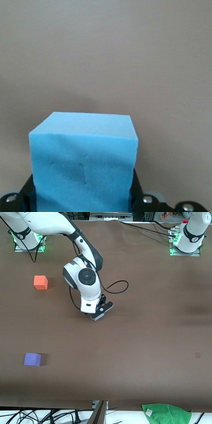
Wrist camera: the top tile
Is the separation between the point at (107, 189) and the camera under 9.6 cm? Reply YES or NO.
NO.
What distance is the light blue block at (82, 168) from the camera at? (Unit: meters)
The depth of the light blue block at (82, 168) is 0.125 m.
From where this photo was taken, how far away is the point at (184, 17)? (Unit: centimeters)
The point at (184, 17) has a depth from the camera of 20.5 cm.
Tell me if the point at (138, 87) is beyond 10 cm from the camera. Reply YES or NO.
YES.
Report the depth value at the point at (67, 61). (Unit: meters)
Along the camera's viewing axis, the point at (67, 61) is 0.209 m out.
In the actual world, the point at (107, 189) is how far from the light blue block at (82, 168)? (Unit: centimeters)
The distance of the point at (107, 189) from the light blue block at (82, 168) is about 1.9 cm.
